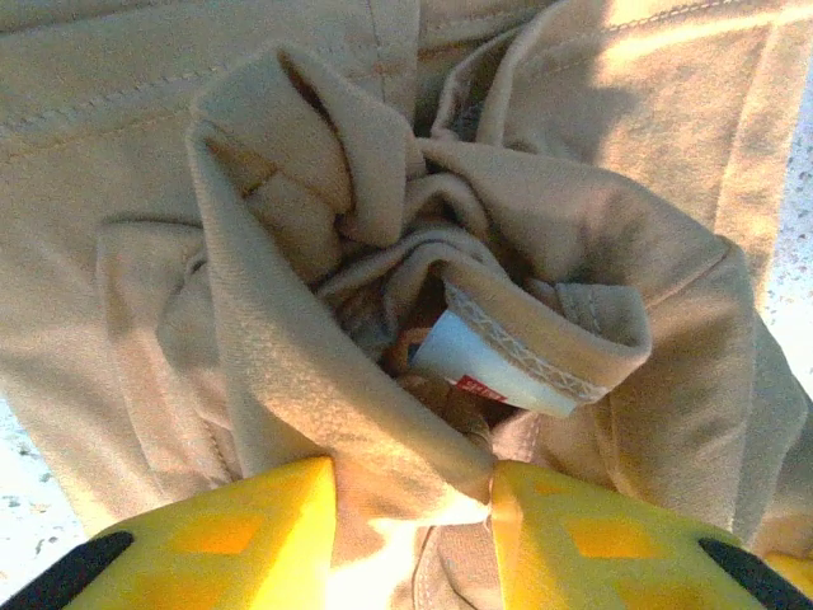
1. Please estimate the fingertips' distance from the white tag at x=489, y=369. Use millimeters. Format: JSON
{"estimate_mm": 27}
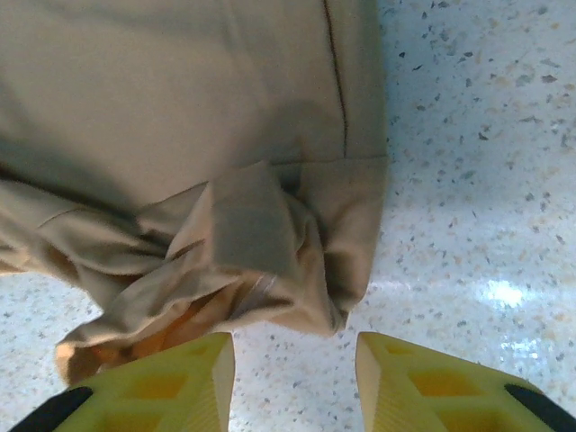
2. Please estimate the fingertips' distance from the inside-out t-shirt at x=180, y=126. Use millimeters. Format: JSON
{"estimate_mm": 92}
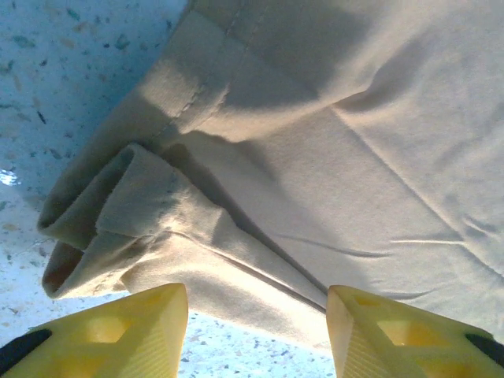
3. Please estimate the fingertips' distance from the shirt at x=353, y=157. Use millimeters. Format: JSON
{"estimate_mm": 67}
